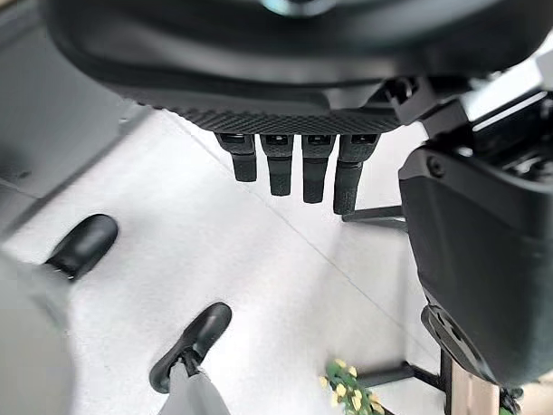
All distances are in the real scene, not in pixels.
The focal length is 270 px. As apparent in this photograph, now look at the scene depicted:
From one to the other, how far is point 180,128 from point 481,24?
2.031 ft

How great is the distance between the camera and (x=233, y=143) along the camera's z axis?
0.461ft

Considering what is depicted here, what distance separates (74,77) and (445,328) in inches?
12.74

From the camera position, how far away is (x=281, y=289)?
650mm

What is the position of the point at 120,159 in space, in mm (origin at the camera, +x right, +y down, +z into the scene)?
(-300, -92, 554)

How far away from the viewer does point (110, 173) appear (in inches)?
21.50

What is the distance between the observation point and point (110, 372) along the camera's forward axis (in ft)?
1.70

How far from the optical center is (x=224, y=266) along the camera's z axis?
1.996 feet

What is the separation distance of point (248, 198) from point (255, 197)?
0.02 meters

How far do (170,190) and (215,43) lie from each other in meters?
0.57

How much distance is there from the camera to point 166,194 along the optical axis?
580mm

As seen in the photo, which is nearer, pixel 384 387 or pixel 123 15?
pixel 123 15

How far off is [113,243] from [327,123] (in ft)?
1.81

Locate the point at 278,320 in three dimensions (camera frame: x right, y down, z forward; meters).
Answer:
(0.005, 0.265, 0.638)

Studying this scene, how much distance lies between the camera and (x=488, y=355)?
71 mm

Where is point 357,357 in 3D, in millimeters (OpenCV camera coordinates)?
(221, 405, 719)

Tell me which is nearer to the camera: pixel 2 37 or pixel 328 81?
pixel 328 81

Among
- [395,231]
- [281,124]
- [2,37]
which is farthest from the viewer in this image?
[395,231]

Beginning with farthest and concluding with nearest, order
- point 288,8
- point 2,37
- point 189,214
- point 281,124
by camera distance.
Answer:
point 189,214, point 2,37, point 281,124, point 288,8

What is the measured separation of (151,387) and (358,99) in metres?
0.66

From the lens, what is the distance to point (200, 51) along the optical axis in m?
0.05

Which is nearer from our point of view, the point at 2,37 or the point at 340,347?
the point at 2,37

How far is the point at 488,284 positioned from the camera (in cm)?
5.9
